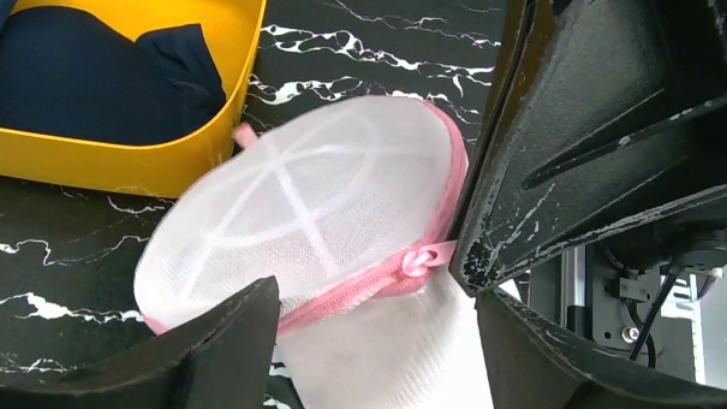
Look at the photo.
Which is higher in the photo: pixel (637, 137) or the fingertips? Pixel (637, 137) is higher in the photo.
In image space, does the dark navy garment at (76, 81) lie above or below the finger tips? In the frame, the dark navy garment at (76, 81) is above the finger tips.
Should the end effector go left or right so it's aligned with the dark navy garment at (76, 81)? Left, that's it.
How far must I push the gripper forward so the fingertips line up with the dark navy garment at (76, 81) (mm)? 198 mm.
